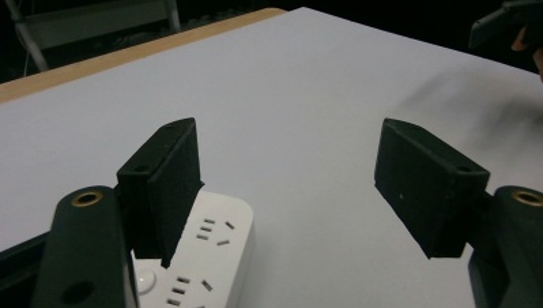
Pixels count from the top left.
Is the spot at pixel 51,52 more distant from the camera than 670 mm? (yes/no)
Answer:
Yes.
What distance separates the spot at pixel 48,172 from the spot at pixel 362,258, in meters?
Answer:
0.292 m.
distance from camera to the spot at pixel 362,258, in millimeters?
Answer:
222 mm.
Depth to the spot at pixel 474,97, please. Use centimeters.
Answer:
41.1 cm.
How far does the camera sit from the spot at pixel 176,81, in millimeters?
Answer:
418 mm.
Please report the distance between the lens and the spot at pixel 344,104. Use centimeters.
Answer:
38.4 cm.
